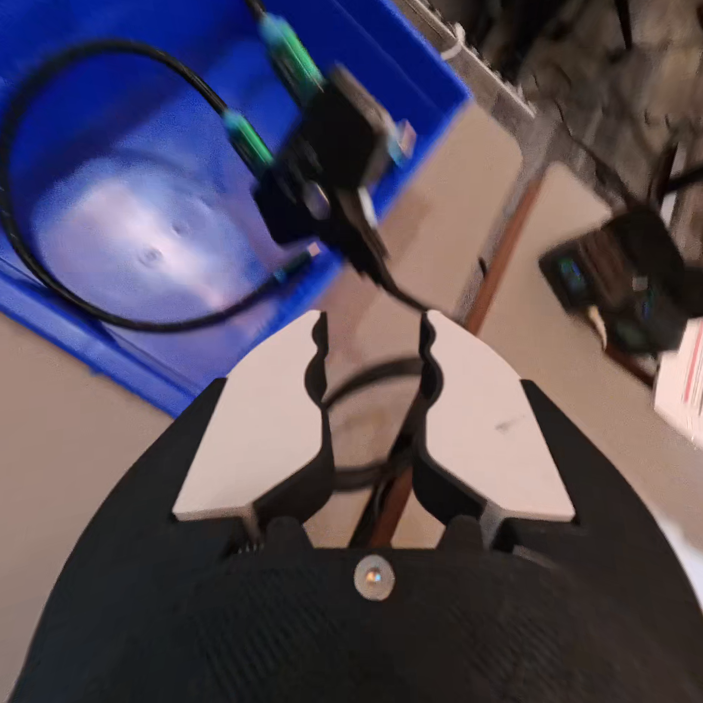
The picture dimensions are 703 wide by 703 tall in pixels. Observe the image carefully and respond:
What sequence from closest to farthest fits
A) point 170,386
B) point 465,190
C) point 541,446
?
1. point 541,446
2. point 170,386
3. point 465,190

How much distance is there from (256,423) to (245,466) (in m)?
0.01

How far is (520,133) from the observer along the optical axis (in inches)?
53.02

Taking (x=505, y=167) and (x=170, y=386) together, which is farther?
(x=505, y=167)

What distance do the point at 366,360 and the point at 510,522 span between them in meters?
0.24

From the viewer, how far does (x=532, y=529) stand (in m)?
0.06

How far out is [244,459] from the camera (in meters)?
0.07

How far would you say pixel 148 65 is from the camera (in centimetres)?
25.5

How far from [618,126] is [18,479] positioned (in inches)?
91.12

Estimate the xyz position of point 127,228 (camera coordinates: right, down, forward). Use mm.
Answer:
(-158, -87, 253)

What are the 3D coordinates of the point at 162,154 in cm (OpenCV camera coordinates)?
(-14.1, -14.8, 26.4)

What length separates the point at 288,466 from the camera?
72 millimetres

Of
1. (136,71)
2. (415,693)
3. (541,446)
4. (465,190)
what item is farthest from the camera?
(465,190)

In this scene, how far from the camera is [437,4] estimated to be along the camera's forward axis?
1263 millimetres

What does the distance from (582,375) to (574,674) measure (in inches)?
15.34

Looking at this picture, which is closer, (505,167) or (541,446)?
(541,446)

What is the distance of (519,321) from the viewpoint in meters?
0.34

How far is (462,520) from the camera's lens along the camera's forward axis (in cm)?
6.1

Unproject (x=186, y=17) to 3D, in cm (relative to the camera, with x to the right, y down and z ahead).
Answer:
(-12.2, -24.8, 25.5)

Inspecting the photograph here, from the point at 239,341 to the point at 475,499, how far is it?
23.5 cm

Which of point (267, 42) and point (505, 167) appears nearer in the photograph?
point (267, 42)

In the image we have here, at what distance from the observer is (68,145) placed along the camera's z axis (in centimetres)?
24.5

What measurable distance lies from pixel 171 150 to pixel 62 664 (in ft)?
1.01
